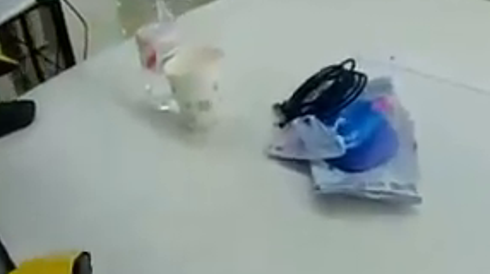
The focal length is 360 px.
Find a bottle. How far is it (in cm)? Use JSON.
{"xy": [158, 38], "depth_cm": 42.5}
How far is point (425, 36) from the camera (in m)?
0.695
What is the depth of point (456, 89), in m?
0.522
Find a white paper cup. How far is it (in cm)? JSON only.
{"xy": [192, 72], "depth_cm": 39.4}
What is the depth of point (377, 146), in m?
0.382
